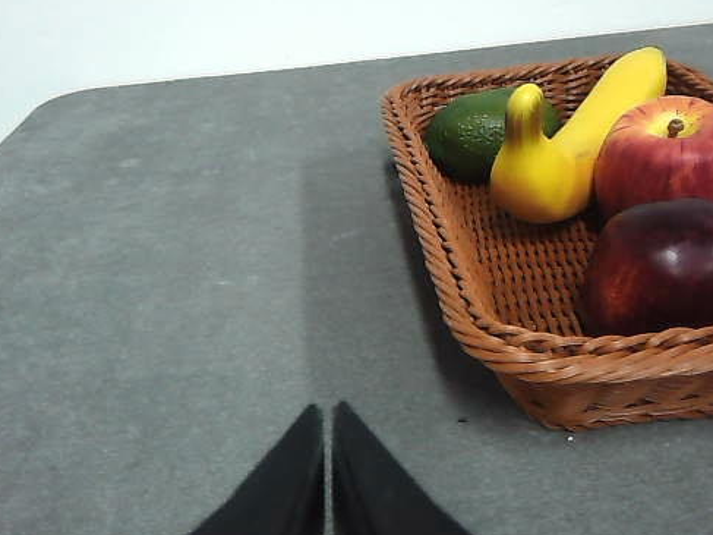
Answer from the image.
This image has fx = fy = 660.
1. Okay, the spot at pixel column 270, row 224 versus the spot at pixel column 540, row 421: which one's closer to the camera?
spot at pixel column 540, row 421
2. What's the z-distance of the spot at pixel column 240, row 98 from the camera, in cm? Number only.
64.4
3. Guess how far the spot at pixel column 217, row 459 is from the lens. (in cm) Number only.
26.9
